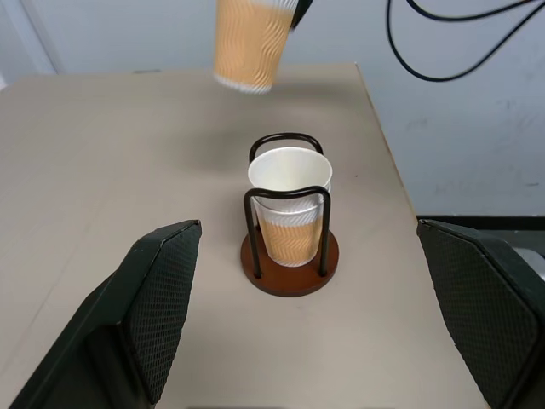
deeper of the spot at pixel <25, 231> and the spot at pixel <323, 183>:
The spot at pixel <25, 231>
distance from camera to the spot at pixel <450, 325>:
0.084 m
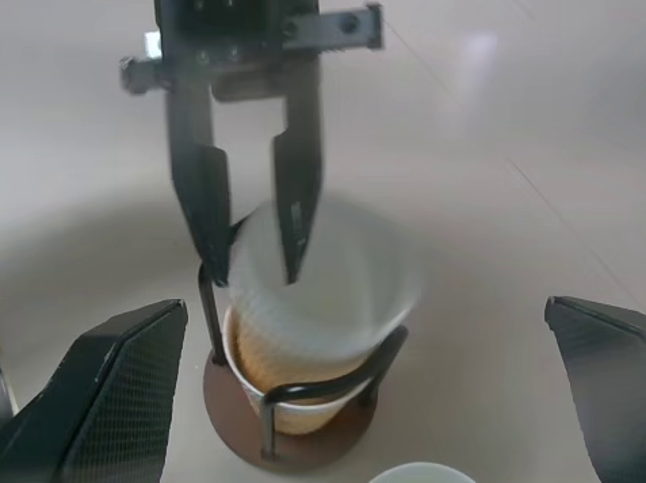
deeper of the spot at pixel <80, 390> and the spot at pixel <137, 65>:
The spot at pixel <137, 65>
distance from camera to the spot at pixel <60, 411>:
0.061 m
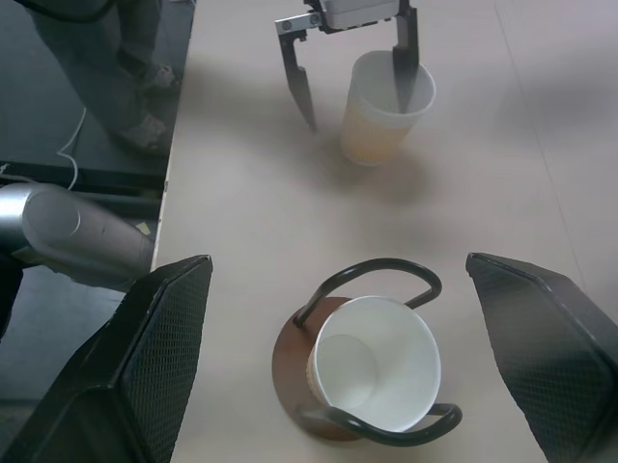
deeper of the spot at pixel <89, 240> and the spot at pixel <280, 307>:
The spot at pixel <89, 240>
distance from camera to the spot at pixel <280, 181>:
0.355 m
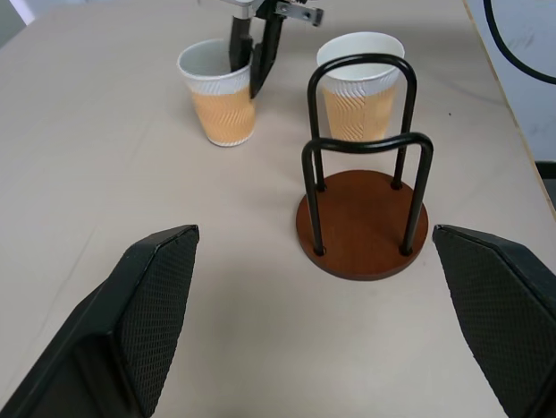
deeper of the spot at pixel <148, 193> and the spot at pixel <63, 154>:
The spot at pixel <63, 154>
distance from camera to the spot at pixel <513, 302>:
0.069 m
